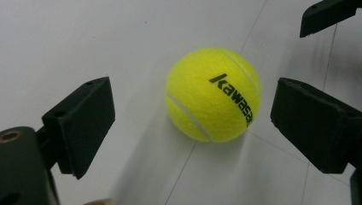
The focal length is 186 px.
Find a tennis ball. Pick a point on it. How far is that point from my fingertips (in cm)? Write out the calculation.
Where the fingertips would meet: pixel (189, 94), depth ≈ 10.8 cm
Tennis ball: pixel (213, 94), depth ≈ 10.4 cm
Forward = object depth - fingertip depth = 10.4 - 10.8 = -0.4 cm
Right of the fingertips ≈ 1.4 cm
Down from the fingertips ≈ 0.0 cm
Distance = √(forward² + right² + down²) = √((-0.4)² + 1.4² + 0.0²) = 1.5 cm
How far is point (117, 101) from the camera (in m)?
0.16
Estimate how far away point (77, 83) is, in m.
0.16
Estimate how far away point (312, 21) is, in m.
0.15
